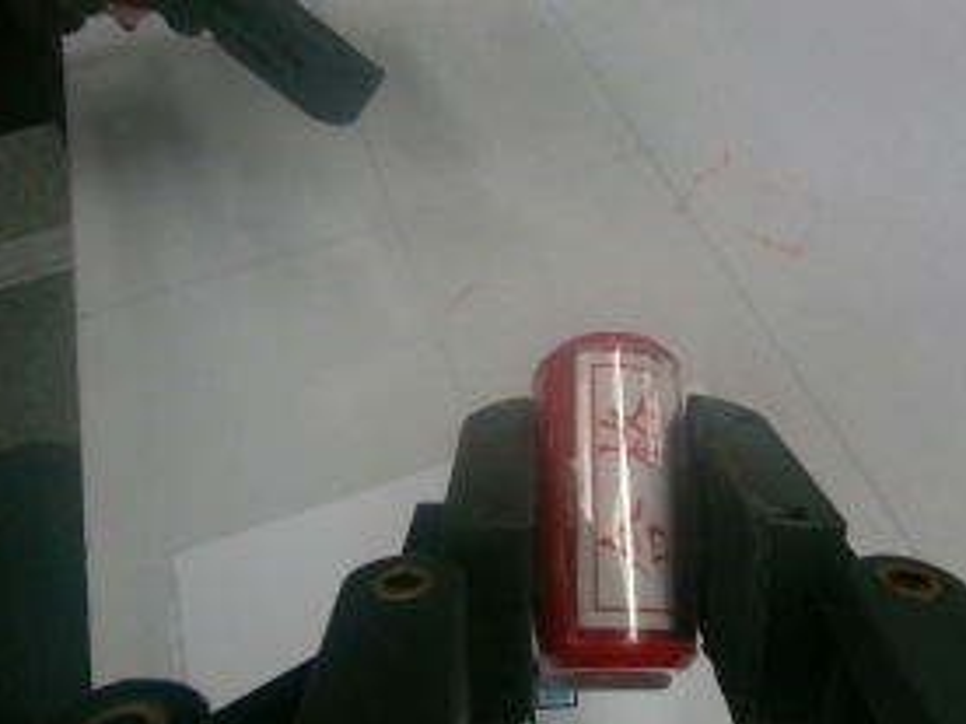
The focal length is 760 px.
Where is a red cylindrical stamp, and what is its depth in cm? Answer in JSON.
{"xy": [617, 631], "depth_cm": 8.7}
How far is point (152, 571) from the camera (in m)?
0.194
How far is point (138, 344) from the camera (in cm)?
23.5
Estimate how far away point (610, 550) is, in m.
0.091
